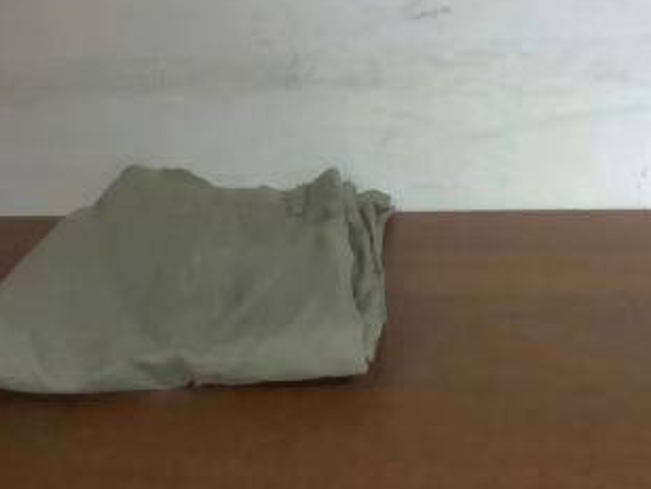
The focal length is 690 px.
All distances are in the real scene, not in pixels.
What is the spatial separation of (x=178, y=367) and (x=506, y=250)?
275 millimetres

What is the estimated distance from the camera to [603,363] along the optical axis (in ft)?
1.312

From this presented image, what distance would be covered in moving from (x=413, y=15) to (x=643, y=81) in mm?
195

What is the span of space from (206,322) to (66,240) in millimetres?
151

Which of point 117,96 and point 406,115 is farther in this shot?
point 117,96

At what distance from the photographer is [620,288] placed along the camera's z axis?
47.4cm

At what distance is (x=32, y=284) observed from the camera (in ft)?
1.583

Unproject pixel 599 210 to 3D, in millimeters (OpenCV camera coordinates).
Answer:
(245, -30, 597)

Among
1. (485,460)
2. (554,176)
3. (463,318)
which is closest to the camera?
(485,460)

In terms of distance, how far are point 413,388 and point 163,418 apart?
0.146 m

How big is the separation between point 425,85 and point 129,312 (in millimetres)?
303

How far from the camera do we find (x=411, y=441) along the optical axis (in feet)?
1.172

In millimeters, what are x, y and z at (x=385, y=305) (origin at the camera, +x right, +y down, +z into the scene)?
(44, 44, 486)

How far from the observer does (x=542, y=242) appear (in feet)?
1.812

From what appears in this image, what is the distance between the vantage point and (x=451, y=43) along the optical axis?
0.566m

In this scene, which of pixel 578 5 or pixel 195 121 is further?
pixel 195 121

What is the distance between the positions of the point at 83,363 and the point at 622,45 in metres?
0.462

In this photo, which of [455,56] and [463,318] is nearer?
[463,318]

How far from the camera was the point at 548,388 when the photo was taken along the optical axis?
0.385m

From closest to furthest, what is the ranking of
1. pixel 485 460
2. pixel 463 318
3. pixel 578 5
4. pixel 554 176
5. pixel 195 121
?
pixel 485 460
pixel 463 318
pixel 578 5
pixel 554 176
pixel 195 121

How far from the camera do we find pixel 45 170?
0.690m

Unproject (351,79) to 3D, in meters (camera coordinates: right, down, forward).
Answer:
(0.024, -0.138, 0.594)

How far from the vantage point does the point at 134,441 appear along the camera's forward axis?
0.384 meters
